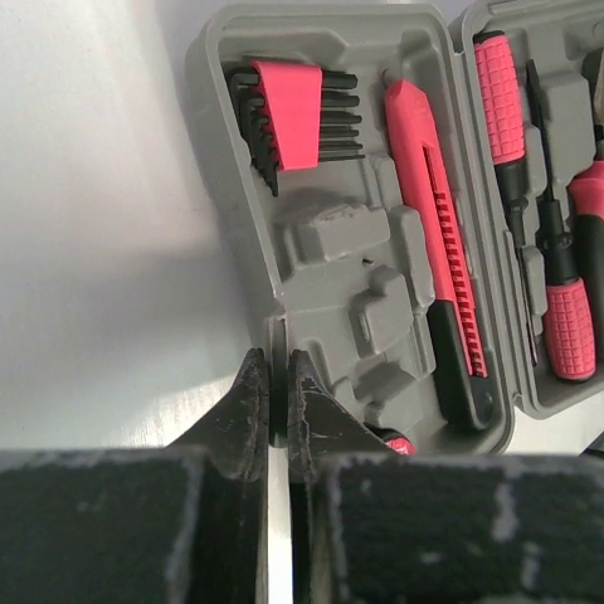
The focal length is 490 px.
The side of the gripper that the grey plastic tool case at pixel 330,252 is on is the right.
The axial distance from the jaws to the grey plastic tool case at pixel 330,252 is 3.7 centimeters.
